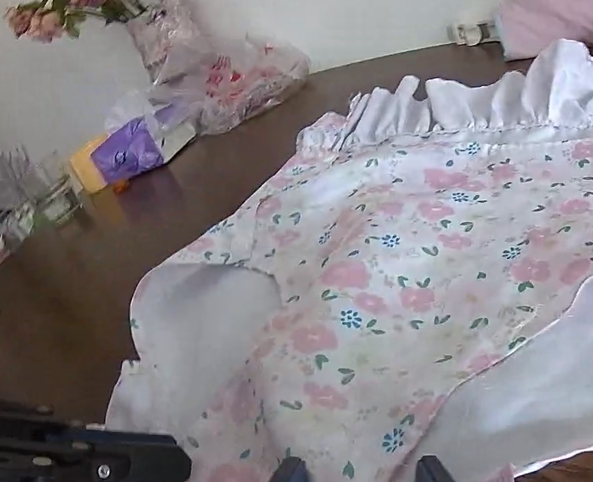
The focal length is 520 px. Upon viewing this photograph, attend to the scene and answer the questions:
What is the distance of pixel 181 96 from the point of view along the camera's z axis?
2.462 feet

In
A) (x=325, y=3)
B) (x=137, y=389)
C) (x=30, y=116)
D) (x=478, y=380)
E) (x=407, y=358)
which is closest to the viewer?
(x=478, y=380)

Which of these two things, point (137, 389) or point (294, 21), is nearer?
point (137, 389)

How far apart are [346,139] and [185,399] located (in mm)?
273

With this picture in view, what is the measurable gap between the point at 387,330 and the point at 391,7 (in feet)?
2.11

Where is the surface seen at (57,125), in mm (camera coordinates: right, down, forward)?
(-878, -456, 1744)

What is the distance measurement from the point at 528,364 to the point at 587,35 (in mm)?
460

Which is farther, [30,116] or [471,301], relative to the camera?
[30,116]

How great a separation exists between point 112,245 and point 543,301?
484mm

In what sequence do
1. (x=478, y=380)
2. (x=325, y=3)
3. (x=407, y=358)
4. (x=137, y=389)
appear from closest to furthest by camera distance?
(x=478, y=380), (x=407, y=358), (x=137, y=389), (x=325, y=3)

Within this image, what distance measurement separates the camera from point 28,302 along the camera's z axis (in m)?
0.57

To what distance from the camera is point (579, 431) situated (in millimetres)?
140

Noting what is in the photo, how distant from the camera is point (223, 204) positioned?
1.587 ft

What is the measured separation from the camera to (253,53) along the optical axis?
34.11 inches

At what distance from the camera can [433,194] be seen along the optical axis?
0.31 metres

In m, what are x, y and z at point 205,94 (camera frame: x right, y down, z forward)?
(-0.141, -0.226, 0.768)

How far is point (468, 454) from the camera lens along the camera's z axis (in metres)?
0.14

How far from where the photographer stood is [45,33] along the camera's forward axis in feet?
2.90

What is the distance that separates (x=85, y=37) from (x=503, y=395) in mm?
1480

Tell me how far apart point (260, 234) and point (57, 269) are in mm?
368

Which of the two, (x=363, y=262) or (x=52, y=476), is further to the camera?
(x=363, y=262)

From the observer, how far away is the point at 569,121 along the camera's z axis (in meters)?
0.31

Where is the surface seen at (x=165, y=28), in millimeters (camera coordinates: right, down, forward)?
(-250, -406, 902)
